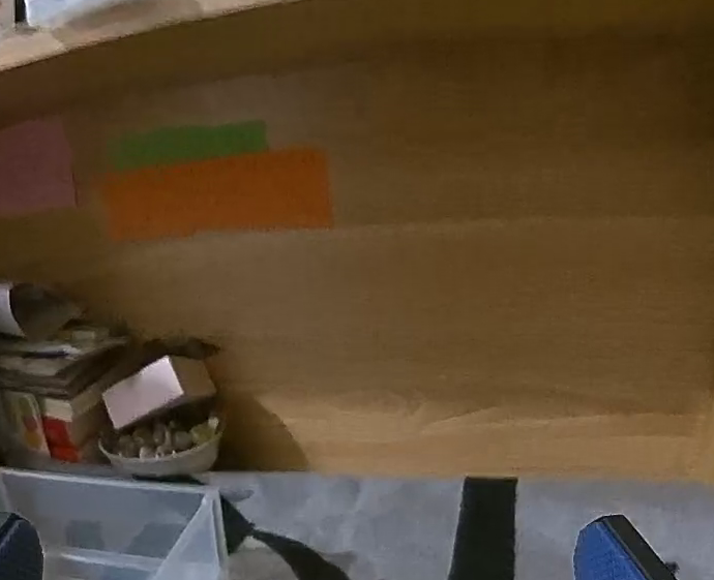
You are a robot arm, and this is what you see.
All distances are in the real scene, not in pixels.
distance from pixel (16, 526) to pixel (16, 331) is roughly 0.438 metres
Relative to the camera, pixel (111, 249) sits at a depth of 0.556 metres.
From the look of it, pixel (528, 465) is 0.524 metres from the camera.
The image puts pixel (249, 504) at a depth of 0.463 metres.
